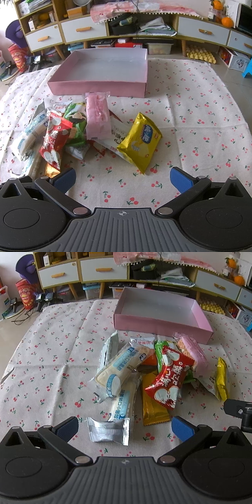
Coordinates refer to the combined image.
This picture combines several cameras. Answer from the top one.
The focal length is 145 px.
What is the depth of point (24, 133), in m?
0.23
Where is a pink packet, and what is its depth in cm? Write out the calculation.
Position in the image: (97, 116)
Endpoints: (86, 116), (109, 116)
Span in the image = 109 − 86 = 23 px
Real span ≈ 3.7 cm
Distance from the camera = focal length × real span ÷ span in the image = 145 × 3.7 ÷ 23 = 23.3 cm
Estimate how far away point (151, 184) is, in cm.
21.7
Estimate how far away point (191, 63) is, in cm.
41.3
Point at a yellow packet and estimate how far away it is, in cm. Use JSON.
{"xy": [140, 142], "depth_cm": 22.6}
